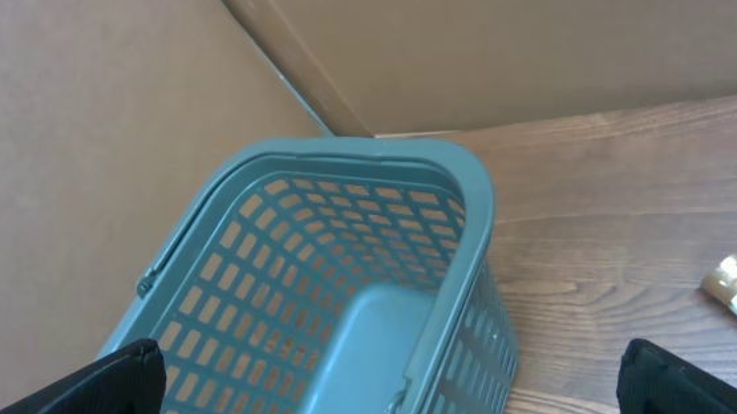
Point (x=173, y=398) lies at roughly 411 mm from the camera.
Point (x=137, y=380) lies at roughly 87 mm from the camera.
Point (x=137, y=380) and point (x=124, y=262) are 548 mm apart.
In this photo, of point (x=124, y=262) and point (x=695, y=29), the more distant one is point (x=124, y=262).
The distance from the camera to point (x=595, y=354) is 423 mm.
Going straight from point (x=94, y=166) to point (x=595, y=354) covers 610 mm.
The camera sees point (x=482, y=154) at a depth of 646 mm.
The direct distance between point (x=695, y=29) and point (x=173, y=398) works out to 666 mm.
